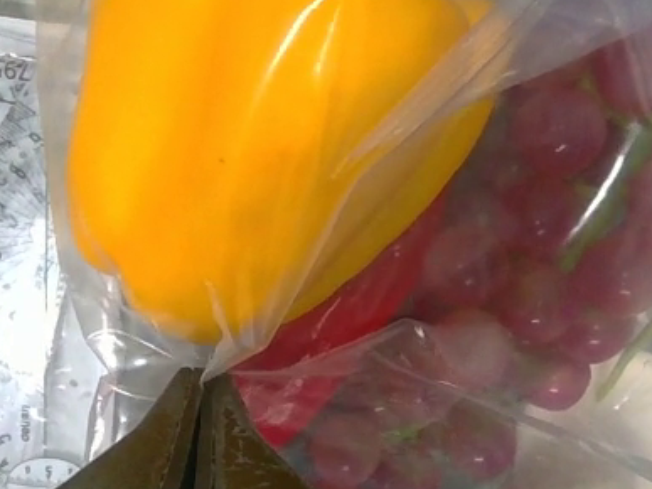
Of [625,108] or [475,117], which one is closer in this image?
[475,117]

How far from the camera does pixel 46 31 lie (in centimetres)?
17.1

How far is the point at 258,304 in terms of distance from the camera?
0.421 ft

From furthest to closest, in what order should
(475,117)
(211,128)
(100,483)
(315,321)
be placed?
1. (315,321)
2. (475,117)
3. (211,128)
4. (100,483)

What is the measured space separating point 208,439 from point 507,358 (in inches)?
3.97

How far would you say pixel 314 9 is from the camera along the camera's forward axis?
0.380 ft

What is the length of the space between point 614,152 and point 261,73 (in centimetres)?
9.5

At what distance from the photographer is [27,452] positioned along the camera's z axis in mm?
205

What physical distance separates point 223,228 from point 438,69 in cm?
4.5

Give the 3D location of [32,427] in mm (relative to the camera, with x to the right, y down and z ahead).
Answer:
(-87, 54, 203)

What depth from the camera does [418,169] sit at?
13.7 cm

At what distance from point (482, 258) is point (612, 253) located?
0.030 meters

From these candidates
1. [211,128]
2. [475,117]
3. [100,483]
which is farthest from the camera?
[475,117]

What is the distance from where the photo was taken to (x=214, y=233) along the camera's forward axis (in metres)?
0.124

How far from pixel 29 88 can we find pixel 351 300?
9.3 cm

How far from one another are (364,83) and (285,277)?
1.37 inches

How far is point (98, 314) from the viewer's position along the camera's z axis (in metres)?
0.193

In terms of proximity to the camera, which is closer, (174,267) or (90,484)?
(90,484)

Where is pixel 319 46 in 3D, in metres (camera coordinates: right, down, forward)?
(-0.002, -0.031, 0.116)

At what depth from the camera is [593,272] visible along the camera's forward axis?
17.9 cm

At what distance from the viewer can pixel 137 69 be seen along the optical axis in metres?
0.124

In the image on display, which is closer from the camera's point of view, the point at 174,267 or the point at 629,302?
the point at 174,267

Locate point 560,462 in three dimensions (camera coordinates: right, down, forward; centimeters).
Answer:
(6.5, 6.2, 21.0)
